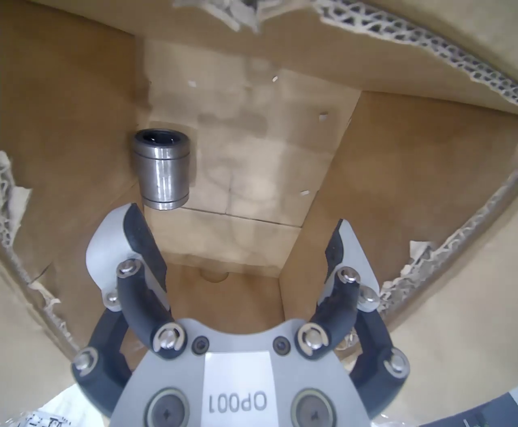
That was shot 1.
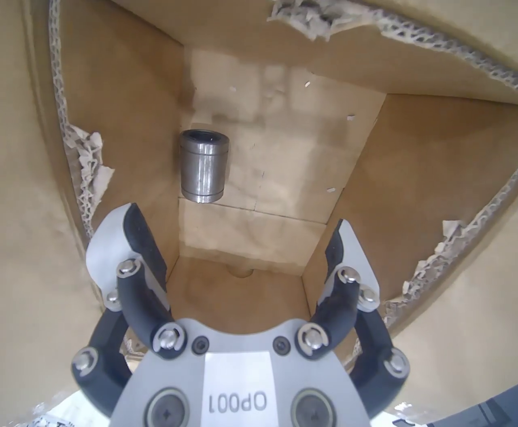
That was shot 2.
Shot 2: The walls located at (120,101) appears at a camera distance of 11.2 cm.
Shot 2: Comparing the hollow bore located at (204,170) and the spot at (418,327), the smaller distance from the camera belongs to the spot at (418,327).
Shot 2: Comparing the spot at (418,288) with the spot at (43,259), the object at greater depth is the spot at (418,288).
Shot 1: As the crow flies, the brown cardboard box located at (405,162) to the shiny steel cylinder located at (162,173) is 19.2 cm.
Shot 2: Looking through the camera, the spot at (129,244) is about 8.9 cm away.
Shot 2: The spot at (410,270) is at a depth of 13.7 cm.
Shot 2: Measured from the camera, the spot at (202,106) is 21.4 cm away.
